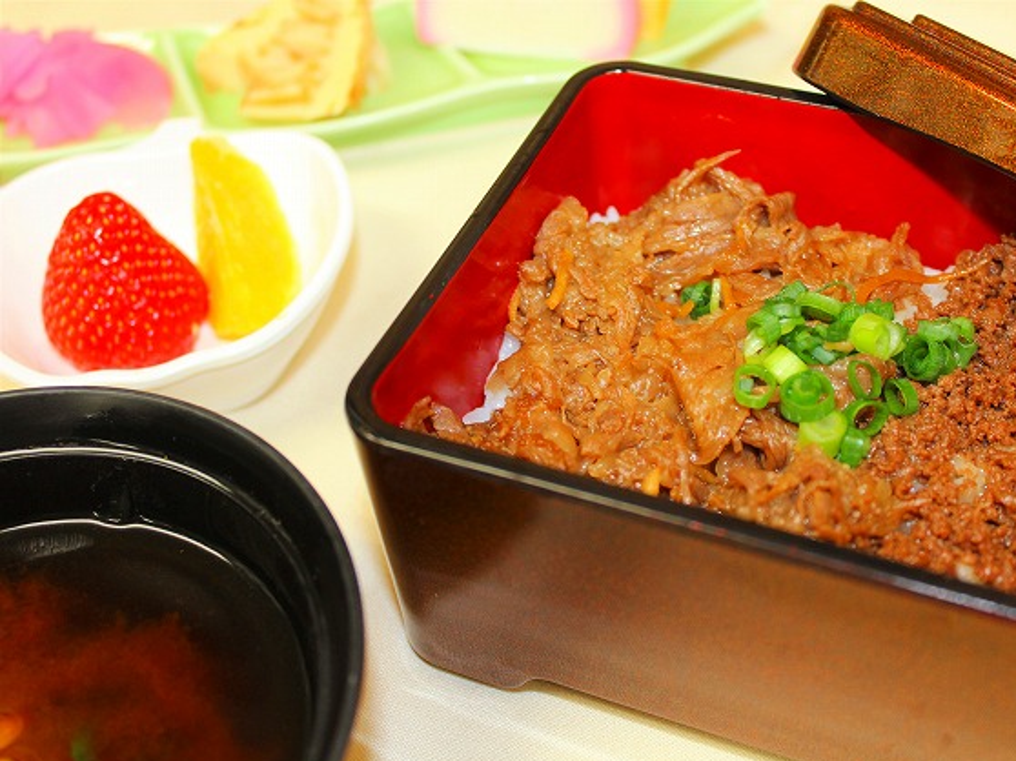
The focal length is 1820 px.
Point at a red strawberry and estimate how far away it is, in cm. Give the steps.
Location: (119, 290)
Endpoints: (71, 210), (162, 361)
Size in pixels = sqrt((162 - 71)^2 + (361 - 210)^2) = 176 px
Real size: about 4.0 cm
Depth = focal length * real size / size in pixels = 1820 * 4.0 / 176 = 41.4 cm
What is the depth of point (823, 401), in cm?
35.8
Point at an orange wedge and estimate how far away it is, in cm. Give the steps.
Location: (241, 239)
Endpoints: (219, 137), (257, 328)
Size in pixels = sqrt((257 - 219)^2 + (328 - 137)^2) = 195 px
Real size: about 4.6 cm
Depth = focal length * real size / size in pixels = 1820 * 4.6 / 195 = 42.9 cm
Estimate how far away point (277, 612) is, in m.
0.335
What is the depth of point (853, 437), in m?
0.356
